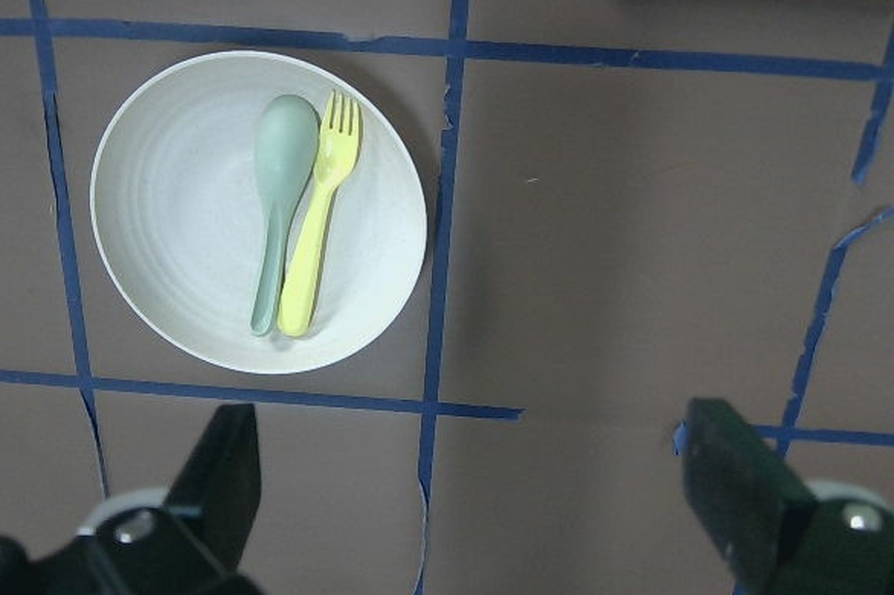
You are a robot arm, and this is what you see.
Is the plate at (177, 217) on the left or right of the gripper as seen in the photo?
left
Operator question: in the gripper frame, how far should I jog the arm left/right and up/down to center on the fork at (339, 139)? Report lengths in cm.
left 6.3 cm / up 4.5 cm
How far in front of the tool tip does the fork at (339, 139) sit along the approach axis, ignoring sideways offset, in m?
approx. 0.265 m
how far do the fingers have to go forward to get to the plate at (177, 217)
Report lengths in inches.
approx. 11.2 in
